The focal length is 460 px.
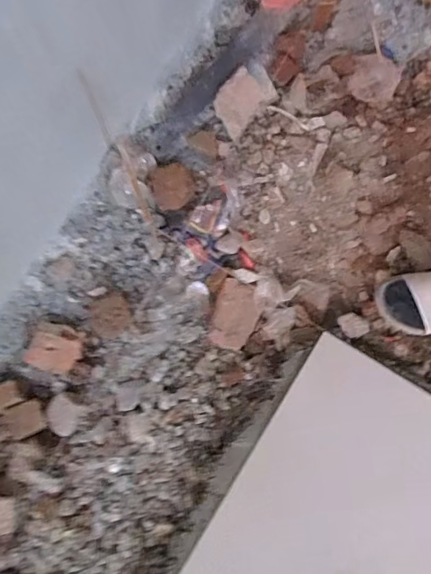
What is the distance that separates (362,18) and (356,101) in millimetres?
187

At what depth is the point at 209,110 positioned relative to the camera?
966 millimetres

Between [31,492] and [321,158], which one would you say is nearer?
[31,492]

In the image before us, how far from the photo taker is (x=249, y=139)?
3.167ft

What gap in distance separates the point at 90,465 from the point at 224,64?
0.861 meters

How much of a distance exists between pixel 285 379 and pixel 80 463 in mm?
412

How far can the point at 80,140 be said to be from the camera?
0.813 m

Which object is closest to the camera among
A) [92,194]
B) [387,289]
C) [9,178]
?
[9,178]

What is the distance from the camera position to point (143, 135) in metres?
0.951

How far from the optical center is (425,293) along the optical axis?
0.818 meters

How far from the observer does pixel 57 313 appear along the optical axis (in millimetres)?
907

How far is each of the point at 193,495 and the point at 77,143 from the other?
655mm

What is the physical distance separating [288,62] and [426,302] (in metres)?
0.564

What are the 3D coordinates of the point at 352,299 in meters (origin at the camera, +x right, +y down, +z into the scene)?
(0.264, 0.025, 0.885)

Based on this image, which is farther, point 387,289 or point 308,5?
point 308,5

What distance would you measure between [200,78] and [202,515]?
86.8cm

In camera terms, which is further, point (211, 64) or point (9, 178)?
point (211, 64)

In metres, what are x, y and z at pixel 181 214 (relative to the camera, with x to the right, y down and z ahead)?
(-0.070, -0.149, 0.946)

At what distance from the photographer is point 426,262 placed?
854mm

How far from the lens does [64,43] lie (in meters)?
0.639

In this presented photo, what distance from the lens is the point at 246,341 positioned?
0.879 metres

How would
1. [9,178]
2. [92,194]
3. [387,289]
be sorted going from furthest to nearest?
[92,194], [387,289], [9,178]

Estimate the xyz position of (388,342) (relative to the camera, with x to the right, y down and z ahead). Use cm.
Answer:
(32.0, 10.3, 84.8)
